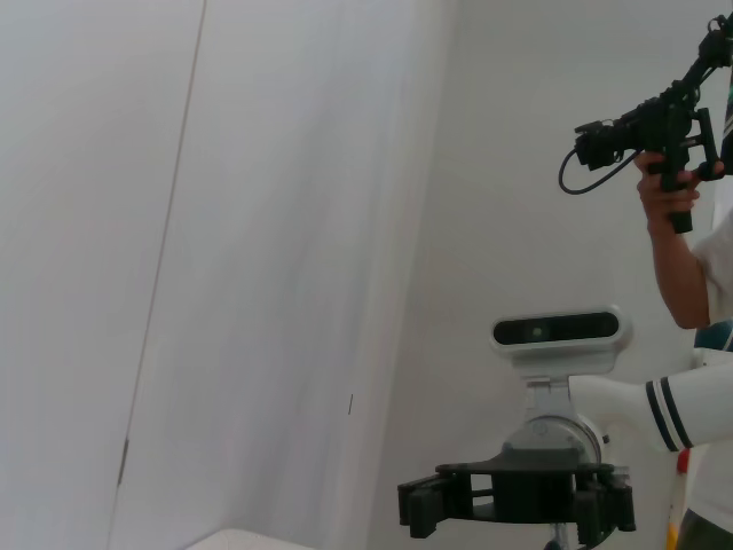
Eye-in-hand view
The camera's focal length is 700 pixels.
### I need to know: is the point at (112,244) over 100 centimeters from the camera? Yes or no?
No

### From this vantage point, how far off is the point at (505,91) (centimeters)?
Depth: 178.1 centimeters.

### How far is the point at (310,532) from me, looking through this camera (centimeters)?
Depth: 126.9 centimeters.

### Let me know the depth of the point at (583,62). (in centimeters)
176.4 centimeters or so.

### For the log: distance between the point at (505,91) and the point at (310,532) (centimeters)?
Roughly 116.1 centimeters in a straight line.

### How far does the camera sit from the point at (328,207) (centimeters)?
Around 110.2 centimeters.

